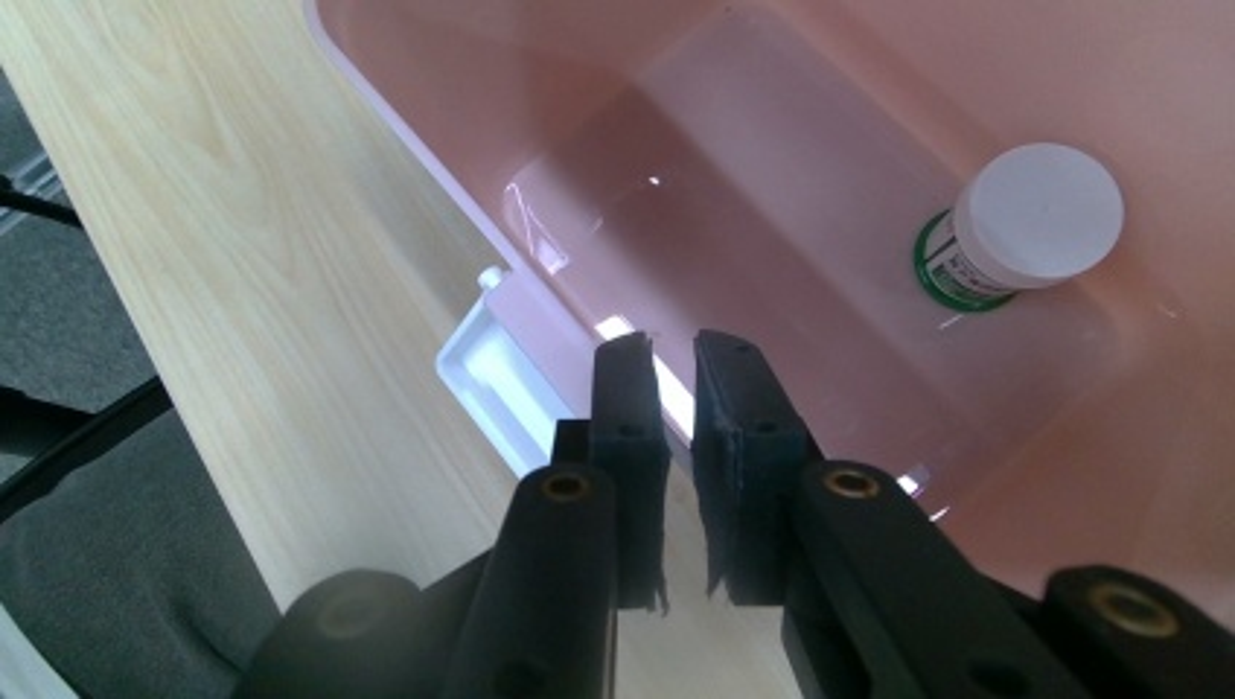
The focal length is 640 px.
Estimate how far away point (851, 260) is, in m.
0.24
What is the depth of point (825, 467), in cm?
7.5
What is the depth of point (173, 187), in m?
0.28
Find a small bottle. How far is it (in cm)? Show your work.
Location: (1032, 225)
Opposite edges: (985, 166), (1045, 286)
Size in pixels = sqrt((1045 - 985)^2 + (286 - 166)^2) = 134 px
Actual size: about 3.8 cm
Distance = focal length * actual size / size in pixels = 640 * 3.8 / 134 = 18.1 cm
